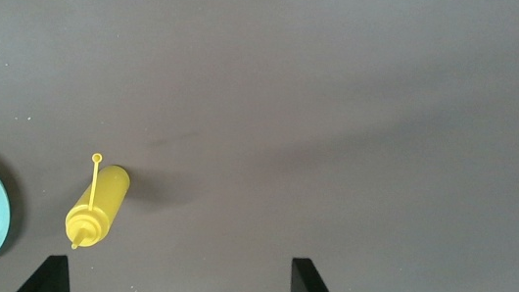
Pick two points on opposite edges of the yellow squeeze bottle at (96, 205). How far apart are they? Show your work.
Actual size ≈ 4.3 cm
Endpoints: (80, 198), (115, 213)
Size in pixels = sqrt((115 - 80)^2 + (213 - 198)^2) = 38 px
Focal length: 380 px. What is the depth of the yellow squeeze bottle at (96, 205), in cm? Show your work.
Distance from the camera = focal length * actual size / size in pixels = 380 * 4.3 / 38 = 43.0 cm
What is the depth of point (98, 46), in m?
0.500
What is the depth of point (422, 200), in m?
0.557
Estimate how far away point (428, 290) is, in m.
0.590
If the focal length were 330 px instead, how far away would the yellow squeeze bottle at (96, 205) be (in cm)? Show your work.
Distance from the camera = focal length * actual size / size in pixels = 330 * 4.3 / 38 = 37.3 cm
